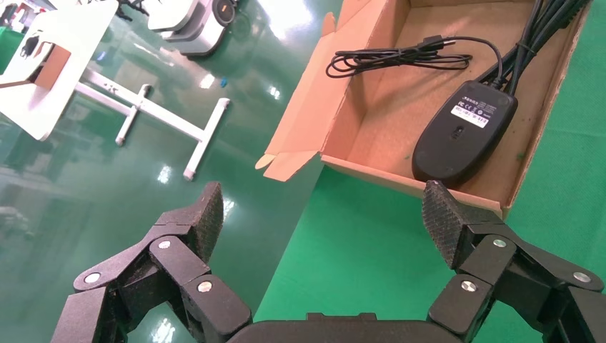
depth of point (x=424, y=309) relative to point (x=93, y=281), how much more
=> 19.4 centimeters
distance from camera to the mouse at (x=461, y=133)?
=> 26.5 centimeters
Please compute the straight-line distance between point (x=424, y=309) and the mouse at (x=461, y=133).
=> 16.3 centimeters
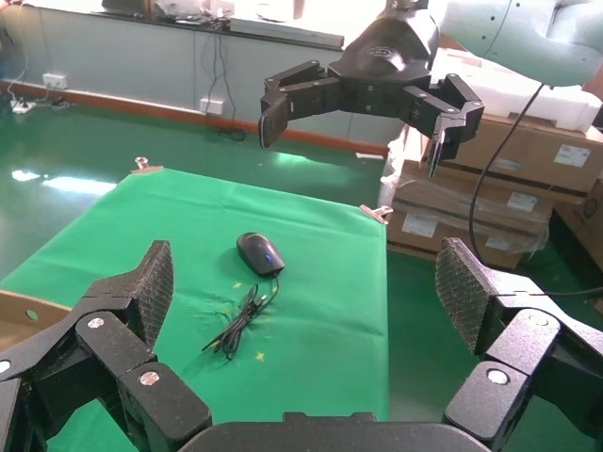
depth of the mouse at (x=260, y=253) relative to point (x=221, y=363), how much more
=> 17.0 centimeters
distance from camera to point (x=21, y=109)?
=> 304.2 centimeters
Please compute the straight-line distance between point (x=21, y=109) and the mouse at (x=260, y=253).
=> 328.5 centimeters
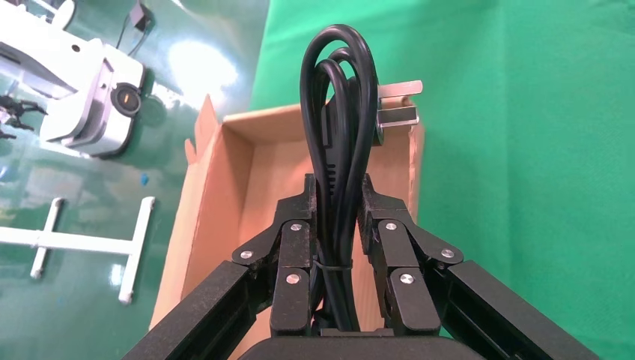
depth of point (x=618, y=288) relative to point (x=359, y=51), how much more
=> 4.9 centimeters
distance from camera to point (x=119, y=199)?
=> 183.7 centimeters
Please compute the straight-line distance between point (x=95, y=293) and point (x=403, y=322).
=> 207.9 centimeters
